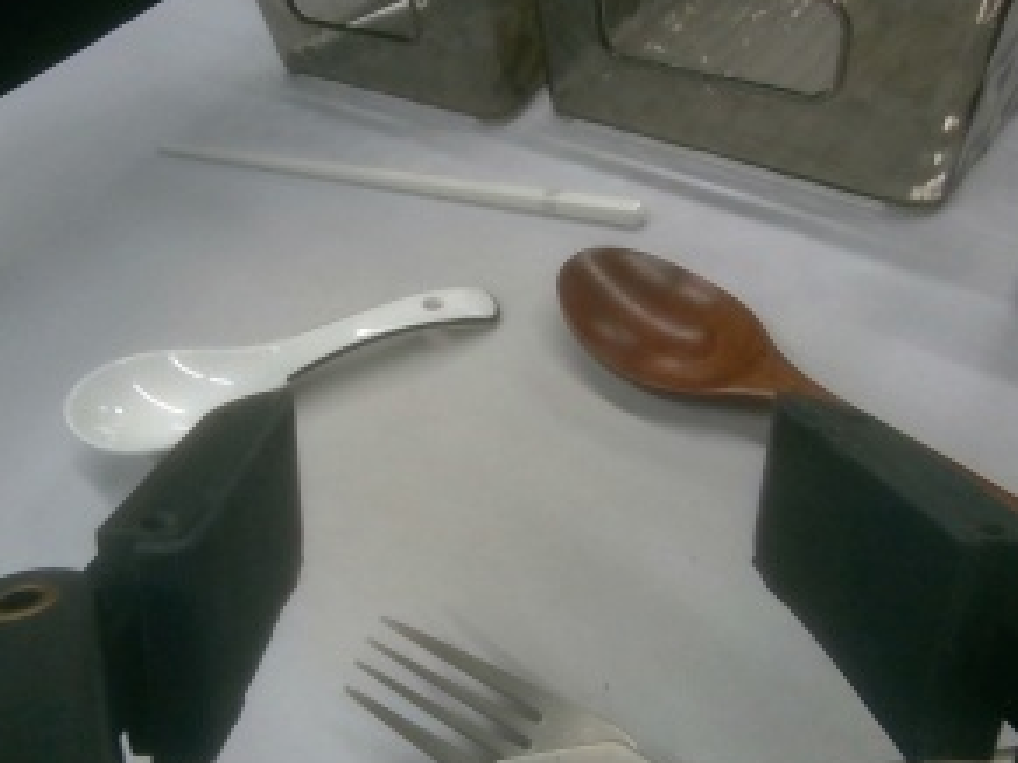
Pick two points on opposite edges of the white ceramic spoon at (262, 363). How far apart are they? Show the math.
Physical size: about 13.2 cm
Edge pixels: (68, 429), (483, 290)
Size in pixels = sqrt((483 - 68)^2 + (429 - 290)^2) = 438 px
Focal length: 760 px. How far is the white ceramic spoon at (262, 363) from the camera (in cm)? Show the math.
Distance from the camera = focal length * physical size / size in pixels = 760 * 13.2 / 438 = 22.9 cm
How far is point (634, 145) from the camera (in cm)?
28.3
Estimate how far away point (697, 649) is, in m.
0.165
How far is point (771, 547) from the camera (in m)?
0.096
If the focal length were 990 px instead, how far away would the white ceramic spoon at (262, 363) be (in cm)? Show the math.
Distance from the camera = focal length * physical size / size in pixels = 990 * 13.2 / 438 = 29.8 cm
